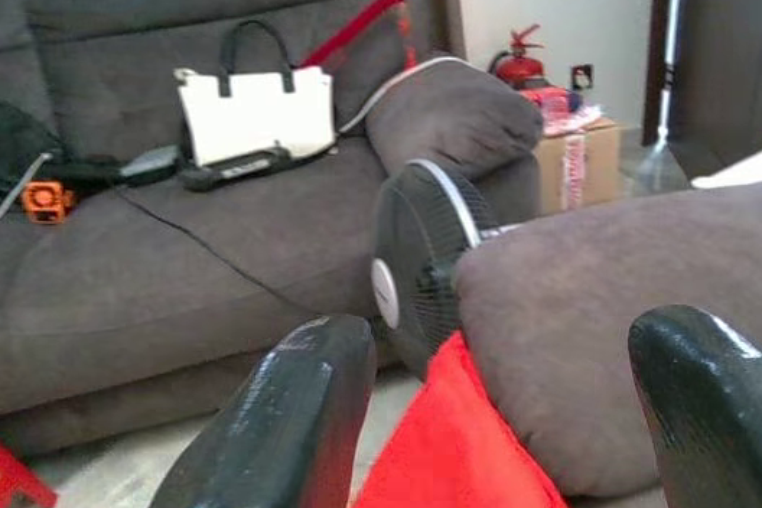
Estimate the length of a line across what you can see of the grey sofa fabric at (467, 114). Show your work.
True size ≈ 26.1 cm
Endpoints: (381, 157), (515, 92)
Size in pixels = √((515 − 381)² + (157 − 92)²) = 149 px
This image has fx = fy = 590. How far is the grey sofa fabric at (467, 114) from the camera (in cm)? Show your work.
Distance = focal length × true size / size in pixels = 590 × 26.1 / 149 = 103.3 cm
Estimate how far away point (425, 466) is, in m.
0.485
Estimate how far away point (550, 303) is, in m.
0.485
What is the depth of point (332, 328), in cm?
8.8
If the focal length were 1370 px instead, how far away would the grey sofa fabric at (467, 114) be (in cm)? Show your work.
Distance = focal length × true size / size in pixels = 1370 × 26.1 / 149 = 240.0 cm
